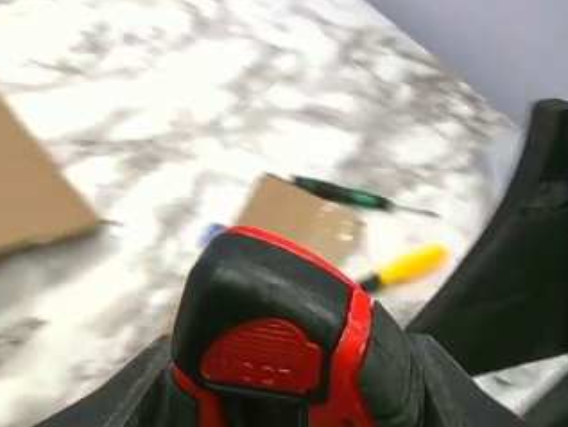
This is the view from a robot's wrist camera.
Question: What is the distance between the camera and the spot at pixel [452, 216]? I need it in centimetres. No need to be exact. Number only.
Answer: 69

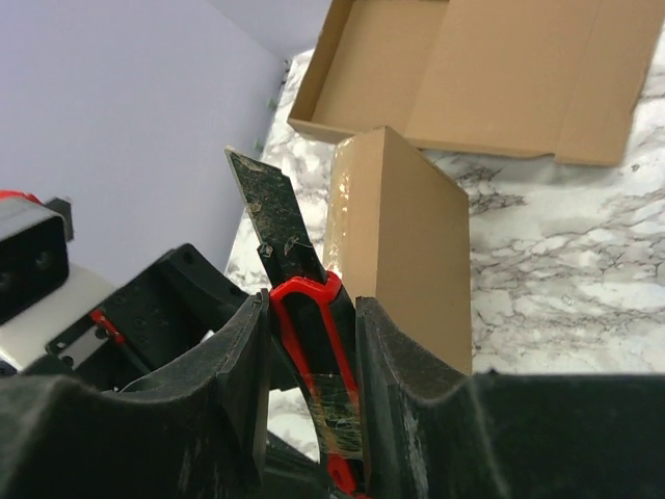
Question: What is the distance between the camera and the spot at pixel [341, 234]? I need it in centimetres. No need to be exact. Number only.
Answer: 37

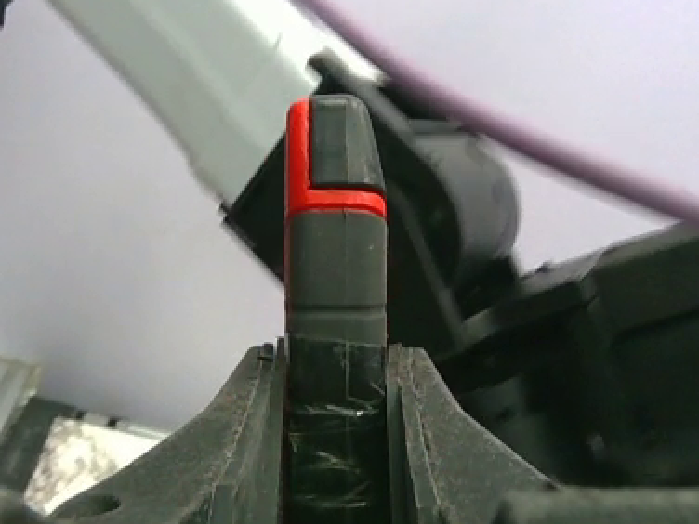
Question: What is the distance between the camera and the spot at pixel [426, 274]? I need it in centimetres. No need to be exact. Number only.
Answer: 18

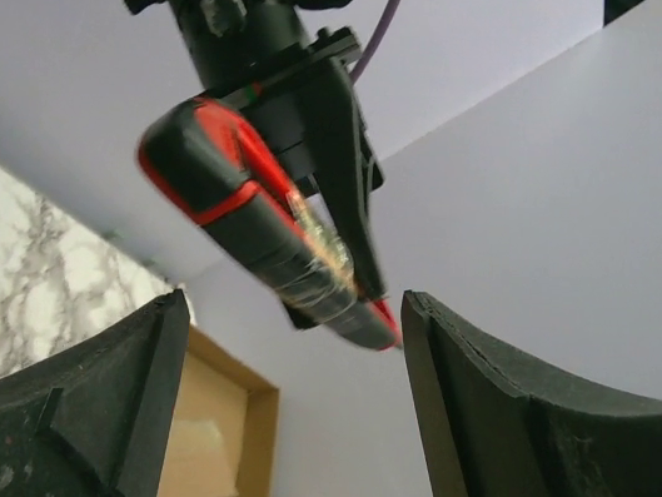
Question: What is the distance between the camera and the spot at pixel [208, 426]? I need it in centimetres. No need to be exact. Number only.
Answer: 41

